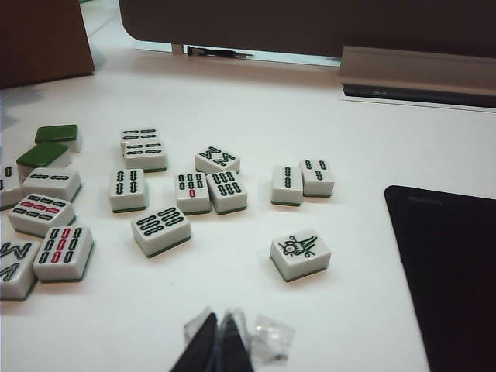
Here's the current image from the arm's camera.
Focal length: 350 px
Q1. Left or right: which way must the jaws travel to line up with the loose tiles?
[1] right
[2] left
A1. [2]

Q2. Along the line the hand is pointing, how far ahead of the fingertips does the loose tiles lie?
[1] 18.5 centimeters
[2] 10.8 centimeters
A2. [1]

